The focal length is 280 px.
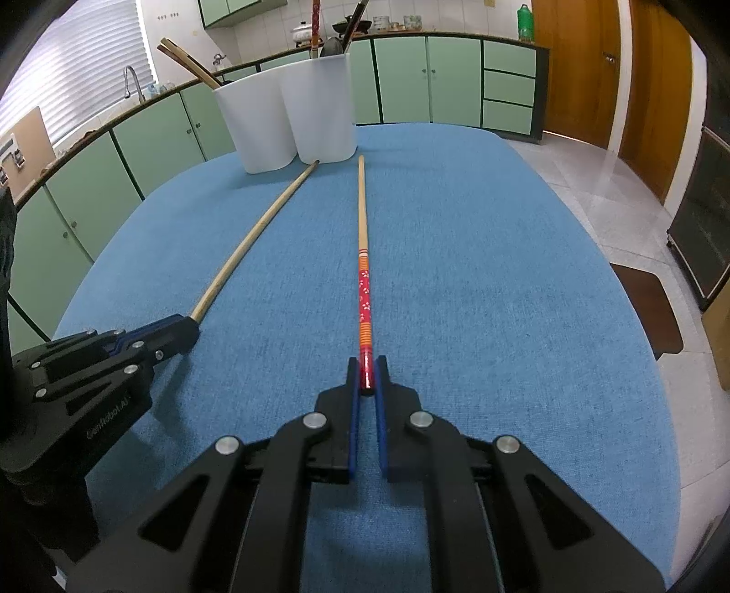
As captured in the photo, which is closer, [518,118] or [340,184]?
[340,184]

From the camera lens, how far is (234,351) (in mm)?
143

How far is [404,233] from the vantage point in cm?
18.8

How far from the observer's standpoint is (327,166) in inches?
10.89

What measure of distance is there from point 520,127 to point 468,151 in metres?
1.837

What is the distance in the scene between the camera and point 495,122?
1.502 metres

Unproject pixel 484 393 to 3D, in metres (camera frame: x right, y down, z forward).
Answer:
(0.052, 0.042, 0.112)

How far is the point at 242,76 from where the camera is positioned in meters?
1.403

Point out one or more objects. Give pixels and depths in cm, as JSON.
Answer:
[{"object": "red-handled chopstick", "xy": [363, 291], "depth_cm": 15.6}]

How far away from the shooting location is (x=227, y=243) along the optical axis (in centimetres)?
21.0

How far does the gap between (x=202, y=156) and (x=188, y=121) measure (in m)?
0.253

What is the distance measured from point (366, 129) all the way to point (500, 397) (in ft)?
1.247

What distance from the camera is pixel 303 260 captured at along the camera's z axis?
18.3 centimetres

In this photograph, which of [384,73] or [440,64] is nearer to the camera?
[440,64]

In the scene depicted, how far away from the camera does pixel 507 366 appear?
11.9 cm

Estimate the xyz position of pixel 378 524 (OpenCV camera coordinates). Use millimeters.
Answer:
(5, 88, 83)

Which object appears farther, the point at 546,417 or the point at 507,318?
the point at 507,318

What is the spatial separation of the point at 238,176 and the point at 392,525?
37.5cm
